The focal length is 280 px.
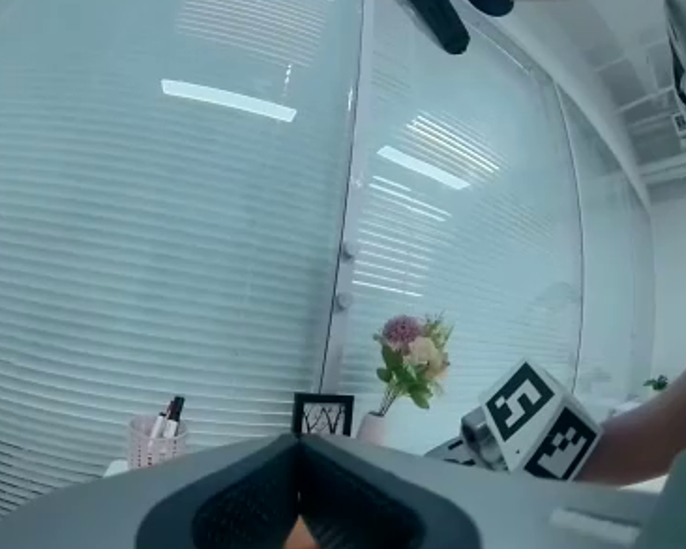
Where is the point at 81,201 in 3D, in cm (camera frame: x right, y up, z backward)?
(-43.7, 13.7, -36.0)

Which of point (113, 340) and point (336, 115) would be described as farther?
point (336, 115)

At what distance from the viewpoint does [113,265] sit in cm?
37.9

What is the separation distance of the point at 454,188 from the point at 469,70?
0.528 meters

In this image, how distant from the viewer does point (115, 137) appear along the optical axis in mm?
391

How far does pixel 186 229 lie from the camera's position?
1.442 ft

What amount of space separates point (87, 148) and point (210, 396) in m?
0.502

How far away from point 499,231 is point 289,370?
70.4cm

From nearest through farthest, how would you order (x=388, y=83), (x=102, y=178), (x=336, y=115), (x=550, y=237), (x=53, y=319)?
(x=53, y=319) → (x=102, y=178) → (x=336, y=115) → (x=388, y=83) → (x=550, y=237)

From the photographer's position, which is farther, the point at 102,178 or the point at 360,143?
the point at 360,143

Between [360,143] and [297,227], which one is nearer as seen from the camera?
[297,227]

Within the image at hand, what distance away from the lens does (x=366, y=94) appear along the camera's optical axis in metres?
0.623

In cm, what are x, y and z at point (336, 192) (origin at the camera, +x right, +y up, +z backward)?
(-1.2, 16.9, -57.2)

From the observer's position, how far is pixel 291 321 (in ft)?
1.659

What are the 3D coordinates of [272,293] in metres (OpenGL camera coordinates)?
(-0.126, -0.033, -0.495)

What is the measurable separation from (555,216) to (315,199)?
3.200ft

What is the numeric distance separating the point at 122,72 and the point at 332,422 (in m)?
0.794

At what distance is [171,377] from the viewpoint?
0.402 metres

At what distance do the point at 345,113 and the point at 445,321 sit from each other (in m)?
0.533

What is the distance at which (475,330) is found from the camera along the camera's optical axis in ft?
2.334

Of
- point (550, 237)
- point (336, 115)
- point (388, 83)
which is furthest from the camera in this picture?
point (550, 237)

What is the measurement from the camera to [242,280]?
18.68 inches

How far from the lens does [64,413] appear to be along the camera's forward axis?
30.8 cm
